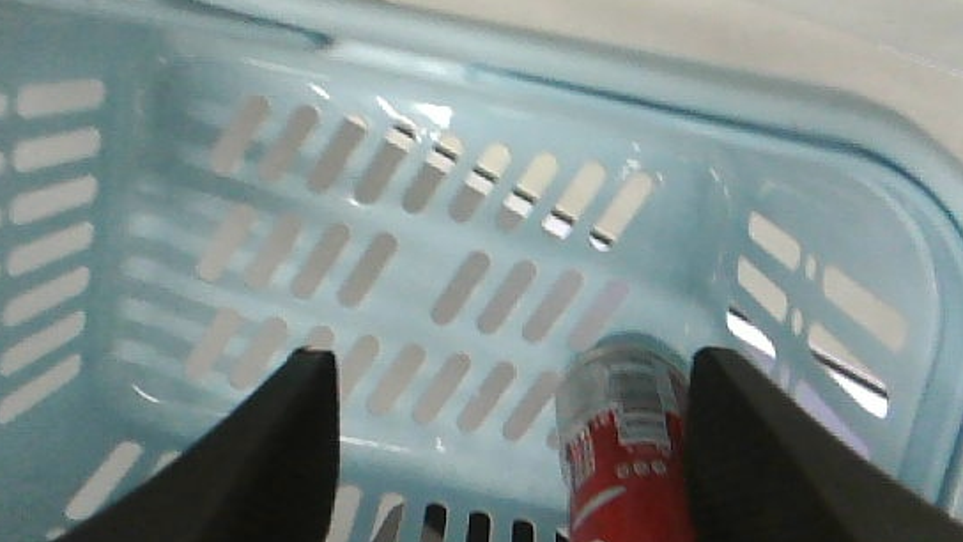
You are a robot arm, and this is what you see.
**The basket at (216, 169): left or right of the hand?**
left

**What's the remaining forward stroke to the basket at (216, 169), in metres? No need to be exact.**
0.22

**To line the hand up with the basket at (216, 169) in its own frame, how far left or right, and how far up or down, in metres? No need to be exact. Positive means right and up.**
[-0.11, -0.04]

